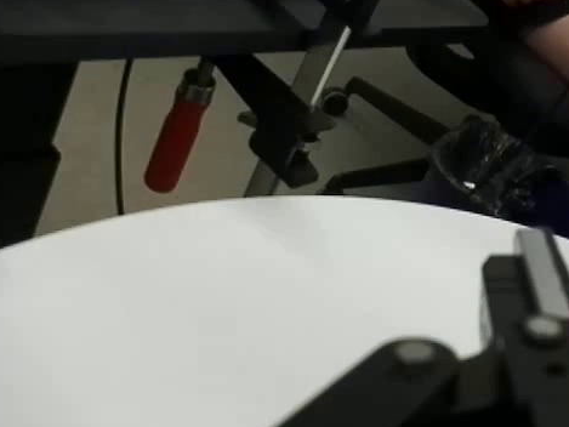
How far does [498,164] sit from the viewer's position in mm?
1578

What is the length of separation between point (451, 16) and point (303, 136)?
0.517ft

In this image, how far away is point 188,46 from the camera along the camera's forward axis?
1.400 feet

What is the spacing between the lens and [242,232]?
43.0 centimetres

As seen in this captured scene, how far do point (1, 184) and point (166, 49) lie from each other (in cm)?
16.8

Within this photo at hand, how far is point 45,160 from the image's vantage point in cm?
55.3

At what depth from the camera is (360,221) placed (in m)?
0.472

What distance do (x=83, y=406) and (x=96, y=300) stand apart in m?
0.051

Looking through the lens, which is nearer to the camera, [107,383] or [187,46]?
[107,383]

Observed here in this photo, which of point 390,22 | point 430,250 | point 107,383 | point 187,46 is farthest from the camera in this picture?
point 390,22

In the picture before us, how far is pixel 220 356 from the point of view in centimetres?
36.6

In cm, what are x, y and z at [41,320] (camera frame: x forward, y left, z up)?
(34.8, 8.7, -3.9)

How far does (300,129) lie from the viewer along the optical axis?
1.642ft

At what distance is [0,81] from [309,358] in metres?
0.228

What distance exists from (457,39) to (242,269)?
0.263 metres

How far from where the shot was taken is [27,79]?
49.9 centimetres

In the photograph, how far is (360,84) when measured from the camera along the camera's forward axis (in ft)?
7.332

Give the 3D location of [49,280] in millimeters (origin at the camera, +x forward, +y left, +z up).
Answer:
(363, 89, -26)

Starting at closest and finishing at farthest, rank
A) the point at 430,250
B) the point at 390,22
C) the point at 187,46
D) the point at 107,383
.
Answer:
the point at 107,383 → the point at 187,46 → the point at 430,250 → the point at 390,22

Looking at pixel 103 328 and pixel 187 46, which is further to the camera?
pixel 187 46

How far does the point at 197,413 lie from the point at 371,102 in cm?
194.2

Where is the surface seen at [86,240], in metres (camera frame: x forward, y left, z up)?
(0.386, 0.080, -0.011)

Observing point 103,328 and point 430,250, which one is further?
point 430,250
